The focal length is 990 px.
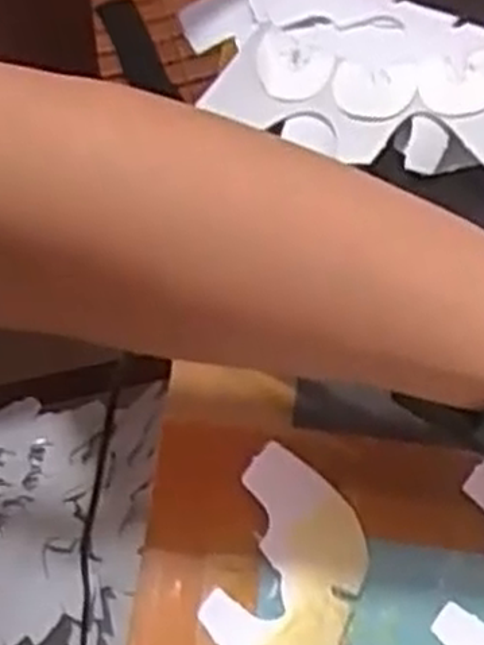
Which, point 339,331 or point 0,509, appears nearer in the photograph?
point 339,331

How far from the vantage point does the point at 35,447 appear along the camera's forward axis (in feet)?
2.936

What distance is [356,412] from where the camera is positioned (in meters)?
0.394

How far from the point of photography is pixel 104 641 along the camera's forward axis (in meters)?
0.825

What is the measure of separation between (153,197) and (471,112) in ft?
0.746

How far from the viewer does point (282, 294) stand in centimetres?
26.3

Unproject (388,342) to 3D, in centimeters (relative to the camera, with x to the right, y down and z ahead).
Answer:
(4.0, 0.6, 26.9)

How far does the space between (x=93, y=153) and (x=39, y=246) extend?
1.07 inches

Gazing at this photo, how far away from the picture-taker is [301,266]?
0.854 ft

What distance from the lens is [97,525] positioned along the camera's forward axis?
858mm

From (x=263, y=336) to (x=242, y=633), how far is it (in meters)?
0.127

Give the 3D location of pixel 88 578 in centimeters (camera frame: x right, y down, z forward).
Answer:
(-13.2, 21.8, 83.0)

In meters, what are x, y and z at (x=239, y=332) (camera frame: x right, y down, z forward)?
(-0.001, 0.003, 0.275)

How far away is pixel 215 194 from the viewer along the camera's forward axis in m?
0.253

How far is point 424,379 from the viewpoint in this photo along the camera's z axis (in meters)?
0.280

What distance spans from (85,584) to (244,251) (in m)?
0.634

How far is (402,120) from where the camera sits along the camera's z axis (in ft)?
1.441

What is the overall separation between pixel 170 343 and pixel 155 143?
0.194 ft

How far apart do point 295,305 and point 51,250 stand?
2.52 inches
